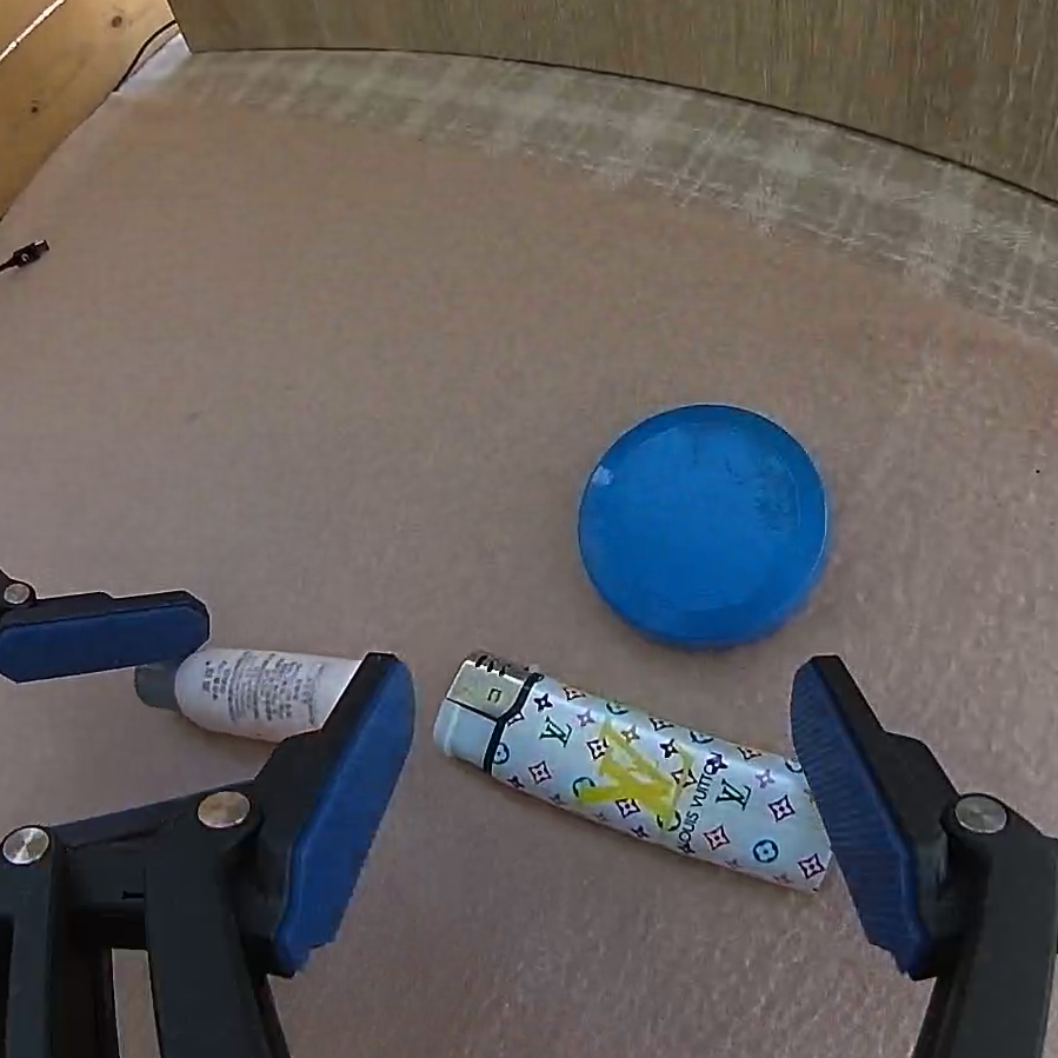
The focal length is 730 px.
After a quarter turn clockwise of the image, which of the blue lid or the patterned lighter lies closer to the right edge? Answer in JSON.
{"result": "the blue lid"}

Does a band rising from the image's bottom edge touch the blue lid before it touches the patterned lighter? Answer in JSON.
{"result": "no"}

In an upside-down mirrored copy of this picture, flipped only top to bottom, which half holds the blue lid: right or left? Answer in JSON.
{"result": "right"}

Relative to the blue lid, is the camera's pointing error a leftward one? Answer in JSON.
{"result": "yes"}

